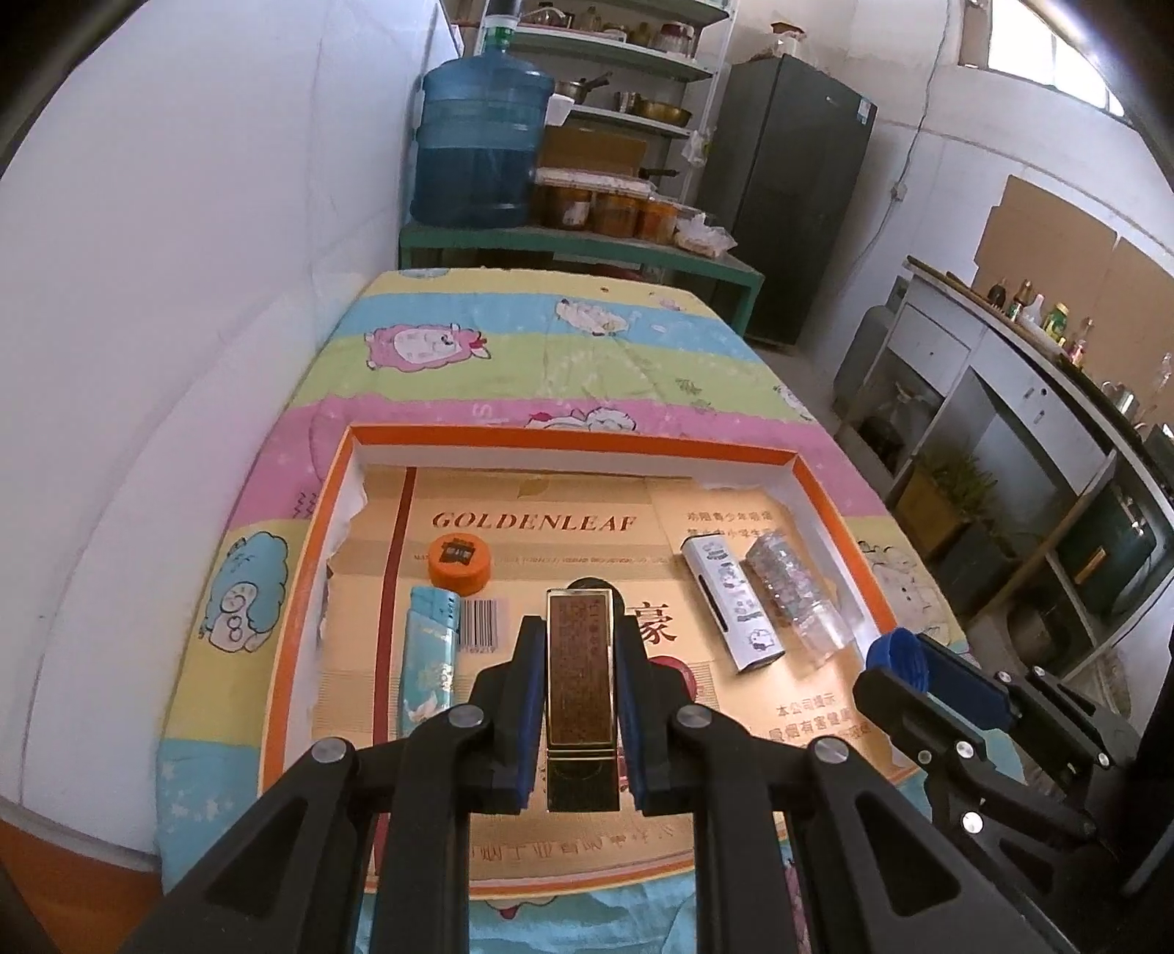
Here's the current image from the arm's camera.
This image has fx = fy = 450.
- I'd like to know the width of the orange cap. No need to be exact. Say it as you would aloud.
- three centimetres
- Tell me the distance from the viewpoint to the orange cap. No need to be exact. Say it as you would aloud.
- twenty centimetres
